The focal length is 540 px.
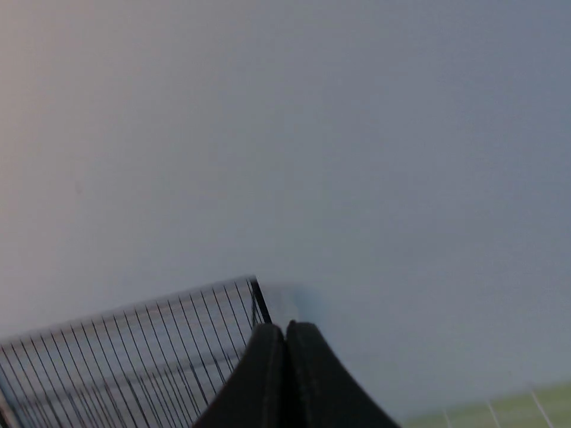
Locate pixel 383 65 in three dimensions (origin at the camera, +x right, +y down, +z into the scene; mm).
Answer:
(90, -137, 506)

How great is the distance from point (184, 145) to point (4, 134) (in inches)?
7.11

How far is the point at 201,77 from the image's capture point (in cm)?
51.1

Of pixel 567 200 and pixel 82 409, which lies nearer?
pixel 567 200

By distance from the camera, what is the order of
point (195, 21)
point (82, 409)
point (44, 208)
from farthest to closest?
point (82, 409) → point (44, 208) → point (195, 21)

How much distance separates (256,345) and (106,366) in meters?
0.565

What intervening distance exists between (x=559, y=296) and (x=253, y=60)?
1.284 feet

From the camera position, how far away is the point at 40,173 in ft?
1.791

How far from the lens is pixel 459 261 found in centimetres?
56.0

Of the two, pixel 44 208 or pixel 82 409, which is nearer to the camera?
pixel 44 208

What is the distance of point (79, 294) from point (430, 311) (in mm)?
380

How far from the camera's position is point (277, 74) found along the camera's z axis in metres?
0.510

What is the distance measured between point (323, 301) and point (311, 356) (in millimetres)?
489

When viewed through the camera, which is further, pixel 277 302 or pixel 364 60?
pixel 277 302

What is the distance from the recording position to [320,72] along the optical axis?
0.510 meters

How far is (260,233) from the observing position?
0.560m

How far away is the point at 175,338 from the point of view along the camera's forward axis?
596 mm

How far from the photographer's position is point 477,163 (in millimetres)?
529

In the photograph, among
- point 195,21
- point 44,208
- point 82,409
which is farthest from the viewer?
point 82,409

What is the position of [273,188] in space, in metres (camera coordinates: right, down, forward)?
(-0.012, -0.026, 0.545)

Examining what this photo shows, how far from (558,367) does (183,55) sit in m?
0.506

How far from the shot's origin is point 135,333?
597 millimetres

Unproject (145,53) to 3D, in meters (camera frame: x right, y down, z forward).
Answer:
(-0.131, -0.150, 0.503)
